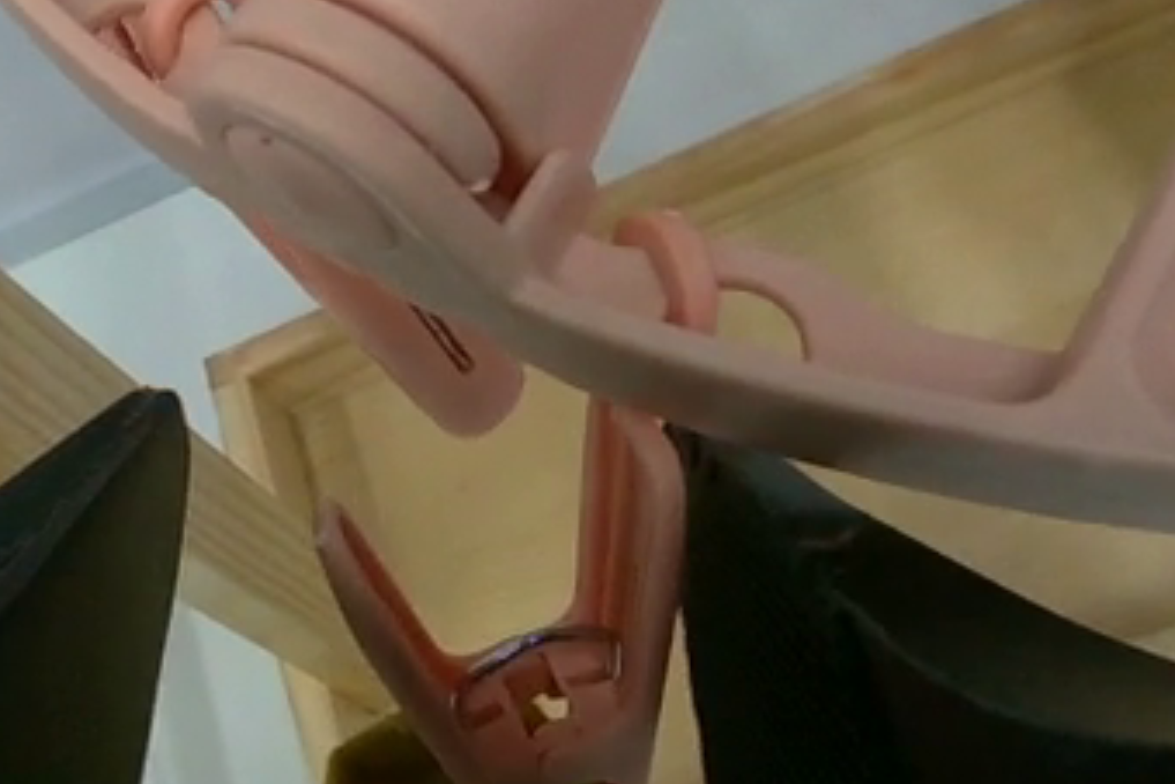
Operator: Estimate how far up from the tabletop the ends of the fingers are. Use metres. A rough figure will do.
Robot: 0.37 metres
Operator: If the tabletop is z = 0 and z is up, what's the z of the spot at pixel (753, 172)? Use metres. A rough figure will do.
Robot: 0.03 metres
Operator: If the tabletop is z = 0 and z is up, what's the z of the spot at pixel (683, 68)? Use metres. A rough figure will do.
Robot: 0.00 metres
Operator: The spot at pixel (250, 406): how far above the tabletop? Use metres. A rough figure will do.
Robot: 0.05 metres
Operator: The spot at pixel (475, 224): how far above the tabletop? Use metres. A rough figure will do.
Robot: 0.42 metres
